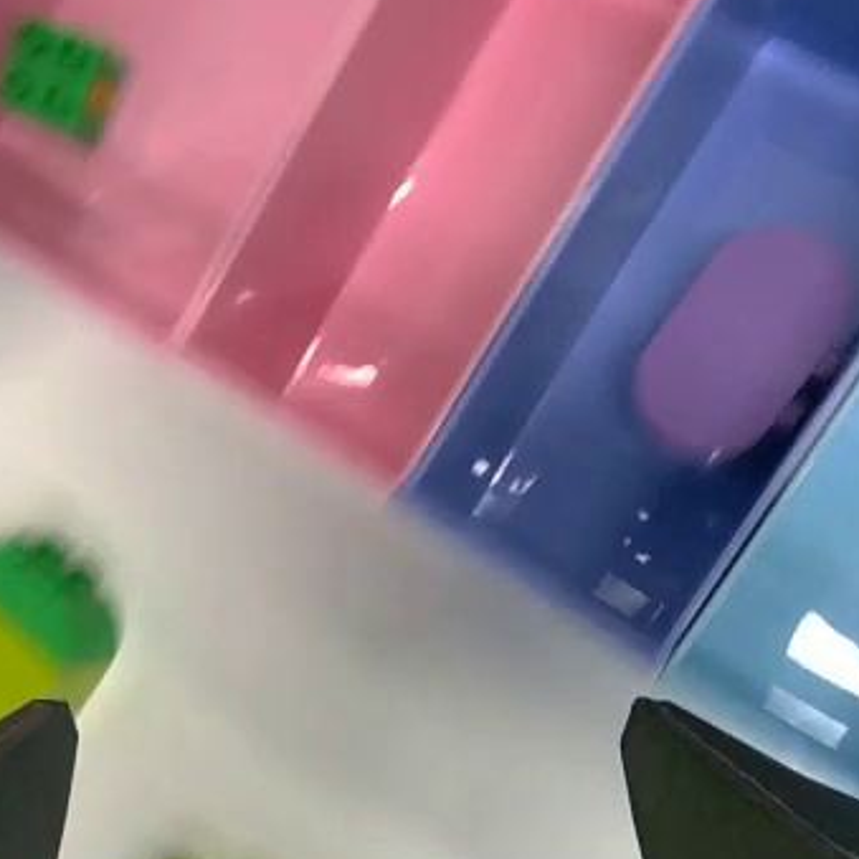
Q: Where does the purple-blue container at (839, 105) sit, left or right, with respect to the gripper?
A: Right.
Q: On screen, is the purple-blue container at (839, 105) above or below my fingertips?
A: Above.
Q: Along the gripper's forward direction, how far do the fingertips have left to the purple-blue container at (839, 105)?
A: About 19.9 cm.
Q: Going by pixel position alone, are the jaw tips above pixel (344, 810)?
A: Yes.
